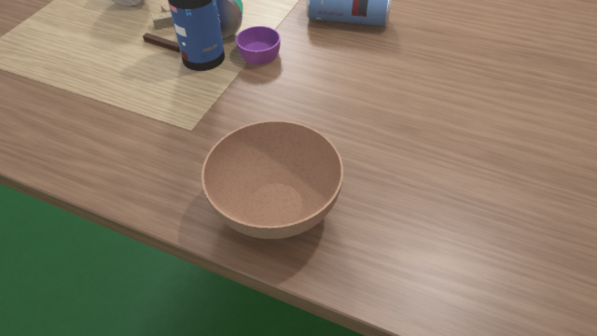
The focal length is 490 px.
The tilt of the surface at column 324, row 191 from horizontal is 47°.
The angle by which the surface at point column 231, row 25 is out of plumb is 1°.
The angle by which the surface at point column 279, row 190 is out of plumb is 90°.
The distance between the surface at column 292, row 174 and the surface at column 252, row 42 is 29.0 centimetres.
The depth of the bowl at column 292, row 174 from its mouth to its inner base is 6.3 centimetres.
